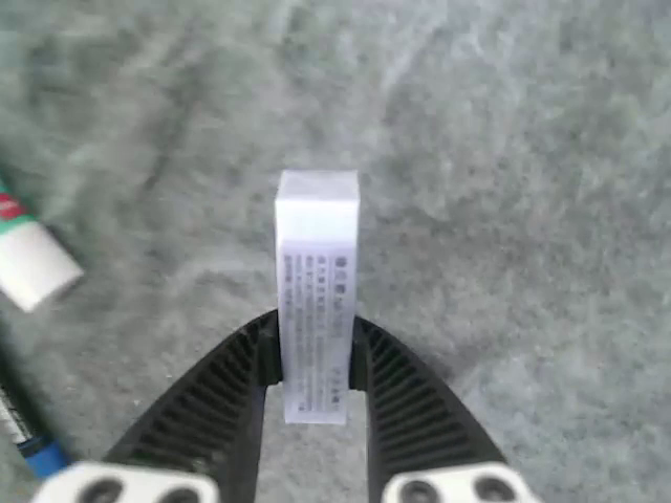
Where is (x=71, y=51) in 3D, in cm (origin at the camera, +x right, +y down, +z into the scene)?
(-8.3, -6.1, 14.3)

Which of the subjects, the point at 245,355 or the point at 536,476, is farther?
the point at 536,476

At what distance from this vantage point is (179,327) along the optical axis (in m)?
0.16

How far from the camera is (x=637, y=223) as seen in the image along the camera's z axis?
14.4 centimetres

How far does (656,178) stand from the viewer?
0.462ft

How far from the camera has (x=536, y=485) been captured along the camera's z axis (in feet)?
0.54

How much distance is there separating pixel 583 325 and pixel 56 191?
174 mm

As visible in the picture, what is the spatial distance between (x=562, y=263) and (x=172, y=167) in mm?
126

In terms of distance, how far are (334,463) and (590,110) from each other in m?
0.14

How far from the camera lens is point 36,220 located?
0.489 feet

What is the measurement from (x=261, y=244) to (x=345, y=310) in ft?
0.16

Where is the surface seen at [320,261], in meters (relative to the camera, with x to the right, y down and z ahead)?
(-0.006, 0.002, 0.108)

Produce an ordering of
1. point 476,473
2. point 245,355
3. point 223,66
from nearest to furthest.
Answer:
point 476,473 < point 245,355 < point 223,66

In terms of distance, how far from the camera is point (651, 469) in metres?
0.16

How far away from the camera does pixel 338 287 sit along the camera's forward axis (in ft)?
0.37

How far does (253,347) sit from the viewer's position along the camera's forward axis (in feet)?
0.37

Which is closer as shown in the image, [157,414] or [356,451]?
[157,414]

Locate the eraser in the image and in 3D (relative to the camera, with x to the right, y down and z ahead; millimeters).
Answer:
(317, 236), at (-6, -4, 105)
